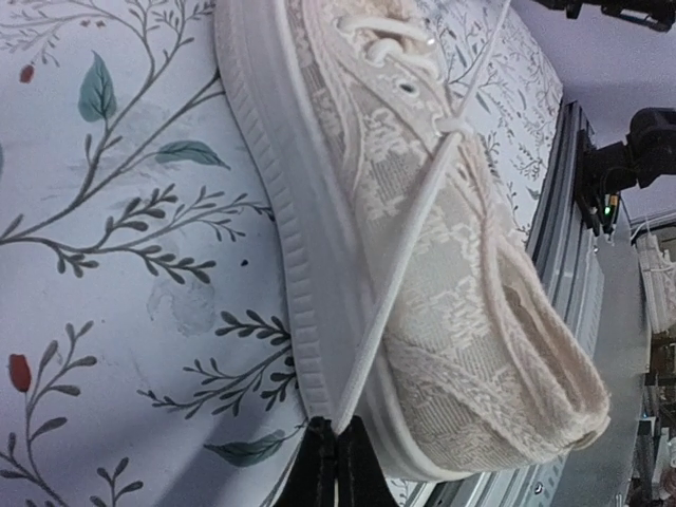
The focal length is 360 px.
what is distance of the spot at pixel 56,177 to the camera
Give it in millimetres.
It's about 89 mm away.
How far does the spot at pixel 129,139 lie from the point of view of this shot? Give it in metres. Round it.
About 0.11 m from the camera.
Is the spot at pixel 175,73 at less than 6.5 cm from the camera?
no
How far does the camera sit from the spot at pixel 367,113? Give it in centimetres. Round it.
Close to 9 cm.
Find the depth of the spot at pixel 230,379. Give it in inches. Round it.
The depth is 4 in.
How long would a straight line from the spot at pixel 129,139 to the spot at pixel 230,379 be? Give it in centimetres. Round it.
The distance is about 9 cm.
